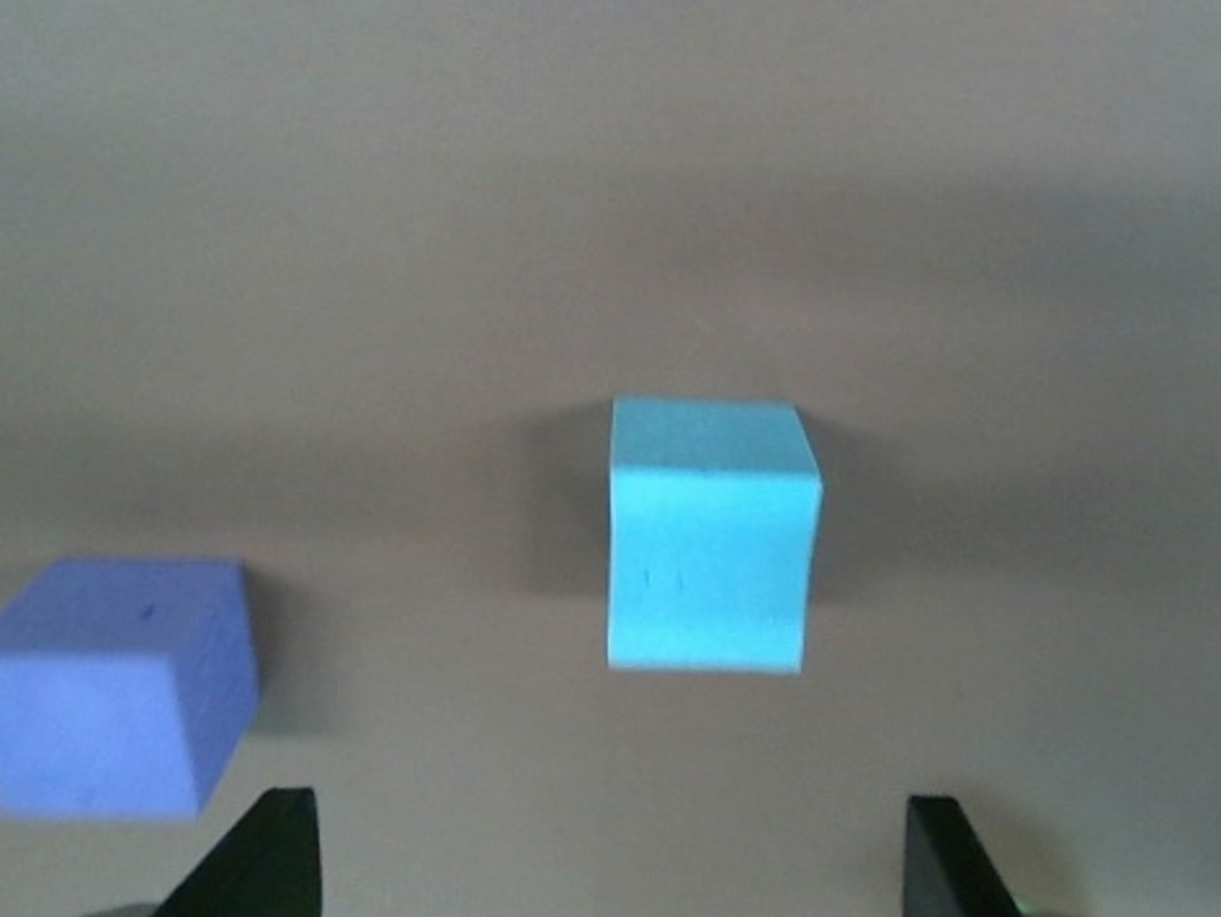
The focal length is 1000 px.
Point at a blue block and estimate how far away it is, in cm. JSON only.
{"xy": [109, 683], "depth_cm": 29.2}
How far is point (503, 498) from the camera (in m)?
0.338
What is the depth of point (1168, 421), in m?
0.336
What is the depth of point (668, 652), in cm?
29.5
